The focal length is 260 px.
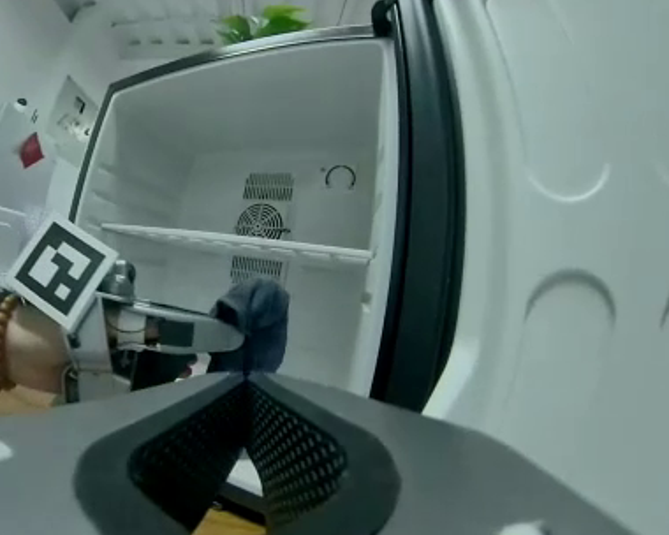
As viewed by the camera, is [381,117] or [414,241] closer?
[414,241]

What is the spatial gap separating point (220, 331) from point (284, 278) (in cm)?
22.1

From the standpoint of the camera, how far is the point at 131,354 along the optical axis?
0.504 ft

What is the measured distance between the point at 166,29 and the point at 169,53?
0.815ft

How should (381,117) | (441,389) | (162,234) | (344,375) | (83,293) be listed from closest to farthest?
(441,389)
(83,293)
(381,117)
(162,234)
(344,375)

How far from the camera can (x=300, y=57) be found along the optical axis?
0.227m

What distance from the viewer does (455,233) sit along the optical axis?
5.15 inches

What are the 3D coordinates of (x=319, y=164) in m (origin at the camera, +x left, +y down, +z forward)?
(0.019, -0.168, 0.423)

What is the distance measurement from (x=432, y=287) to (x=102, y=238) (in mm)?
396

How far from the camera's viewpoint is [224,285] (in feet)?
1.402

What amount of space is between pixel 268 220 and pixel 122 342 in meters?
0.307

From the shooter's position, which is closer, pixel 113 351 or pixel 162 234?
pixel 113 351

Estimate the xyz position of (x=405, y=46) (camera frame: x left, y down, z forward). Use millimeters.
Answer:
(-61, -150, 158)

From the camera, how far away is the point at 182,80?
0.241 meters

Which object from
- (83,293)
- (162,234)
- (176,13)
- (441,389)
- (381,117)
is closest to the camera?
(441,389)

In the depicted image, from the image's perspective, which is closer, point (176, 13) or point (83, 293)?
point (83, 293)

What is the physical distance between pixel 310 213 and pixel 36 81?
2.276 metres

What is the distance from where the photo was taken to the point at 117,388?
13.9cm

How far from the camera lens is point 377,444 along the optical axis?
61 mm

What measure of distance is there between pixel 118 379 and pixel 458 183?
24.3 centimetres

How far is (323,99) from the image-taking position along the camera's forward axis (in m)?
0.292

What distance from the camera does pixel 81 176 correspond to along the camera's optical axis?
240 millimetres

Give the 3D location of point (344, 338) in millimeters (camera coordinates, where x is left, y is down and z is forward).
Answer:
(-16, 104, 399)
